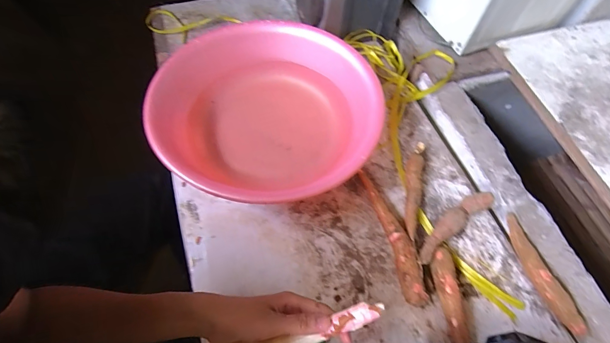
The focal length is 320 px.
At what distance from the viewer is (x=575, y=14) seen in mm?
786

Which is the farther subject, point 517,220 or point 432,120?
point 432,120

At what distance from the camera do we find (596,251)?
1186 mm

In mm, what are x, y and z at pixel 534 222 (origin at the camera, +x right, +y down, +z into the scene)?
(417, 92, 590)

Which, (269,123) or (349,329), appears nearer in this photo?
(349,329)

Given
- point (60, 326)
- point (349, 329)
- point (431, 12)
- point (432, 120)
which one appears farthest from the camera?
point (431, 12)

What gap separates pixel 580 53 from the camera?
0.74 m

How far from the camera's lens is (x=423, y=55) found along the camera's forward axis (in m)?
0.76

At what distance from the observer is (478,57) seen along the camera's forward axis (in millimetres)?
760

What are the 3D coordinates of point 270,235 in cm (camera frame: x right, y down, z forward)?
(-6.1, 11.2, 56.7)

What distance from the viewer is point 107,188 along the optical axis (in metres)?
1.12

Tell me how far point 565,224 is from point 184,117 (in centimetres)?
138.0

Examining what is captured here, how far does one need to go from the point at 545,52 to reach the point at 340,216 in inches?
24.49

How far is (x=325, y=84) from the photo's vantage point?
26.99 inches

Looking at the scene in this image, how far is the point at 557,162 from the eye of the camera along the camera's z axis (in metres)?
1.28

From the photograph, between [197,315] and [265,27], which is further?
[265,27]

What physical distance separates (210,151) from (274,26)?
30.5cm

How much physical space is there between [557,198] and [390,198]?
99.6 centimetres

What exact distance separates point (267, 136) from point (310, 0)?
369 millimetres

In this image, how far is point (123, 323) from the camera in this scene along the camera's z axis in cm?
35.9

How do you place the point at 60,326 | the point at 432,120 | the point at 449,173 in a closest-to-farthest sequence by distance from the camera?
the point at 60,326
the point at 449,173
the point at 432,120

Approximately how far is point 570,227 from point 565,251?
83.4 cm

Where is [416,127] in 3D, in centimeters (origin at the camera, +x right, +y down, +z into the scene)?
(24.2, -9.6, 70.1)
